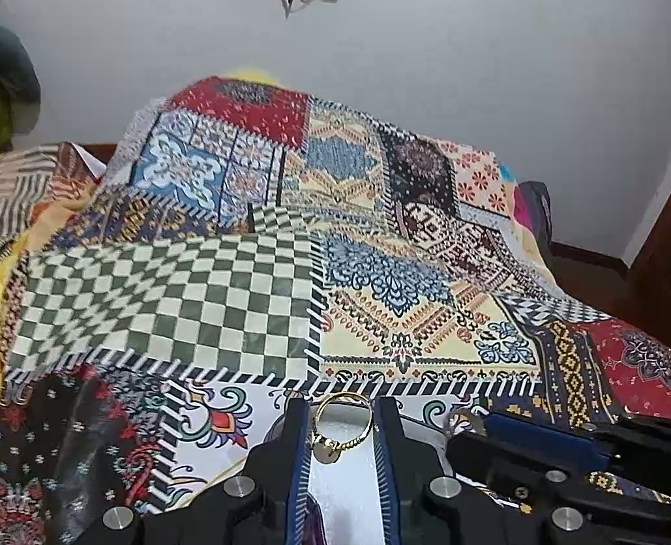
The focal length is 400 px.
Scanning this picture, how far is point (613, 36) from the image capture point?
1.181 m

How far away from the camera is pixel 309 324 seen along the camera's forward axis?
0.272 meters

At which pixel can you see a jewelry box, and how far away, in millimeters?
(343, 510), 162 millimeters

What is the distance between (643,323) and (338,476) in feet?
6.972

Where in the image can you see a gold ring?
[343, 426]

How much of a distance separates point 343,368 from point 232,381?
73mm

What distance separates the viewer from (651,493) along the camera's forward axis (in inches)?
7.63

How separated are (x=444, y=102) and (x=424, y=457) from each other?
1539mm

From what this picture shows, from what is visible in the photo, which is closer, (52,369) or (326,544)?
(326,544)

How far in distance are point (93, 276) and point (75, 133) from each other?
4.700 ft

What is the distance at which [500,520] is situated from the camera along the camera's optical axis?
62 millimetres

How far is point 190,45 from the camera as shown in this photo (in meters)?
1.183

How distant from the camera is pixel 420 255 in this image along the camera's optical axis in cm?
42.8

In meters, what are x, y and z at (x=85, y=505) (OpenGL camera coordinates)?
(-0.135, -0.120, -0.155)

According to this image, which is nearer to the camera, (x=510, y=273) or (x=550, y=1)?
(x=510, y=273)

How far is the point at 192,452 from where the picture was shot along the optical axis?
188mm

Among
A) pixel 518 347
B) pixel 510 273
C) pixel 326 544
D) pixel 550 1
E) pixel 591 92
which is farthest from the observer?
pixel 591 92

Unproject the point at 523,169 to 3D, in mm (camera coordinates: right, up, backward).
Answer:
(819, 471, -1589)

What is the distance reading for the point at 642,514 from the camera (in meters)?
0.070
